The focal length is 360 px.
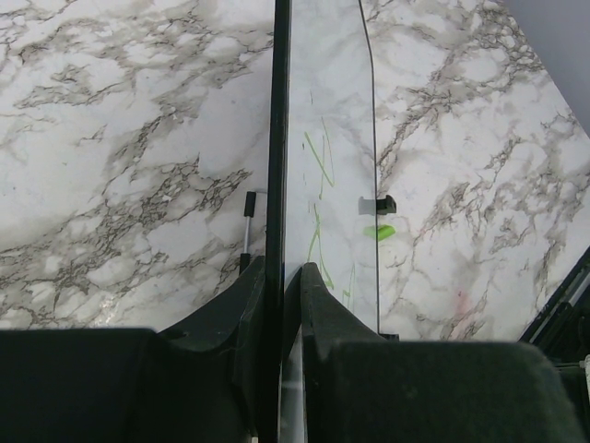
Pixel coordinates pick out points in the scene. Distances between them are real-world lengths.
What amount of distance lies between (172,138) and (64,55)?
126 mm

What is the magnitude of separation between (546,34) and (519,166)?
25.4 cm

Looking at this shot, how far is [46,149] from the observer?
0.32 meters

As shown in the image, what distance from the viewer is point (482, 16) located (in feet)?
1.90

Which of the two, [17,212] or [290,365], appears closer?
[290,365]

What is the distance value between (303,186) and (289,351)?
66 mm

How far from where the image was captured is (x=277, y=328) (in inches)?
4.53

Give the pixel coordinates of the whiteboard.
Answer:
(327,101)

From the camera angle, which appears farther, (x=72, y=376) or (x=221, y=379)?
(x=221, y=379)

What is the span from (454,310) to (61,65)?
0.51m

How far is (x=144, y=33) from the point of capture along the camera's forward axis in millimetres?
375

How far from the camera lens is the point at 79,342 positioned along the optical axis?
0.03m

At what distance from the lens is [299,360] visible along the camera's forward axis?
0.12 m

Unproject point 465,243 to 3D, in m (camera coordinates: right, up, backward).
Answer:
(0.223, -0.023, -0.477)

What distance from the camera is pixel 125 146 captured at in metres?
0.35

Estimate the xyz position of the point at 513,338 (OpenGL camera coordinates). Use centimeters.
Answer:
(29.0, -15.0, -47.8)

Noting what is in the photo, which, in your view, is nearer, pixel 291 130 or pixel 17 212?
pixel 291 130

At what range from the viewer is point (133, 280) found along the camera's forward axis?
0.33 meters
